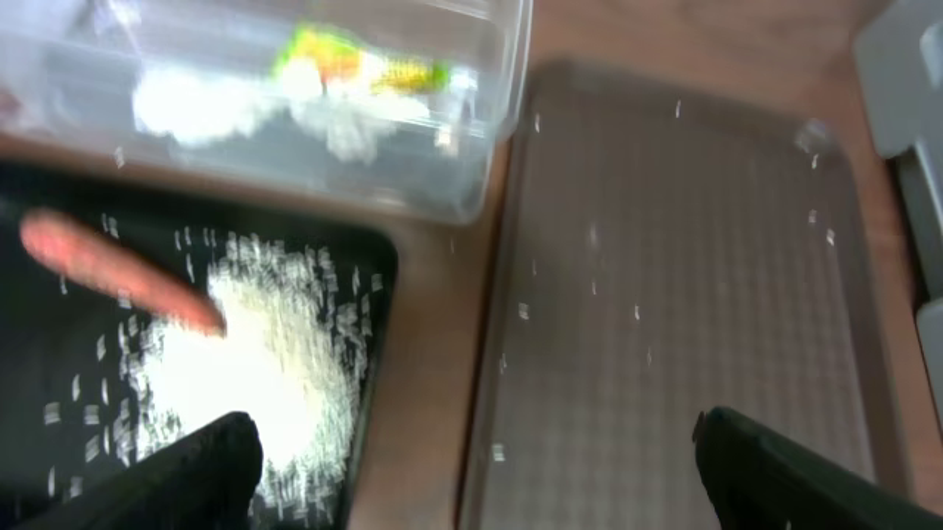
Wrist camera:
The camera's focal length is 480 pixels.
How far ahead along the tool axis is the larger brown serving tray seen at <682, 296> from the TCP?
0.238 meters.
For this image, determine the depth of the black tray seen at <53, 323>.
The depth is 0.275 meters.
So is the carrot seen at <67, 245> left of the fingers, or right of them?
Left, as far as I can tell.
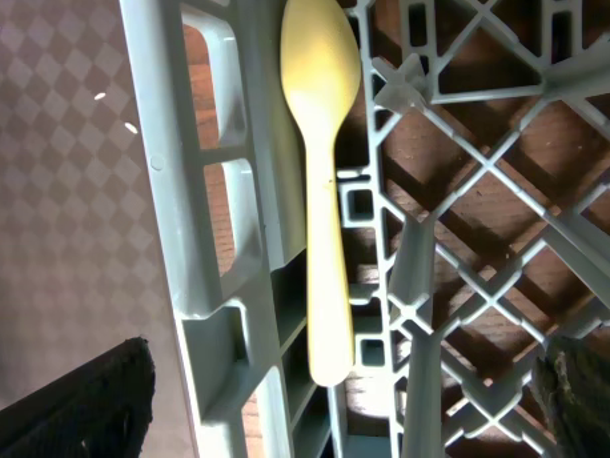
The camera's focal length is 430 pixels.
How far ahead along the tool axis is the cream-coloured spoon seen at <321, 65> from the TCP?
0.087 meters.
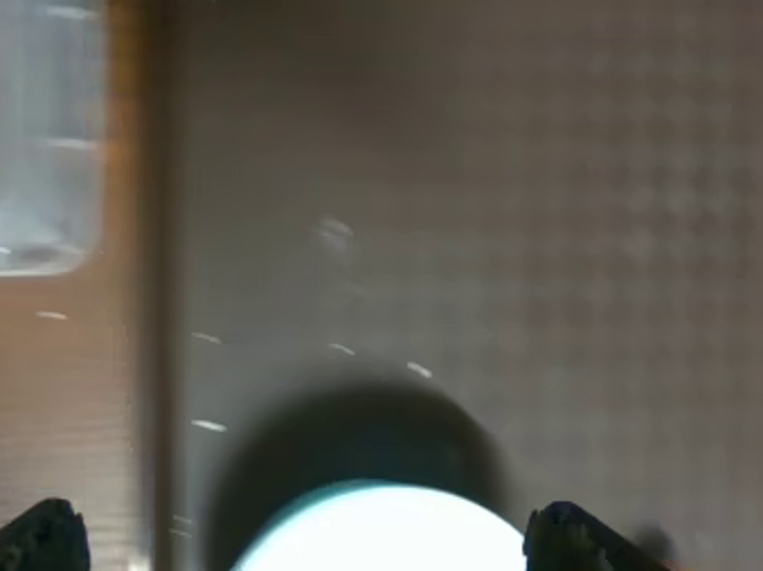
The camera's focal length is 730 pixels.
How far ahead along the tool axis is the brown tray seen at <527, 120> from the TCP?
0.211 meters.
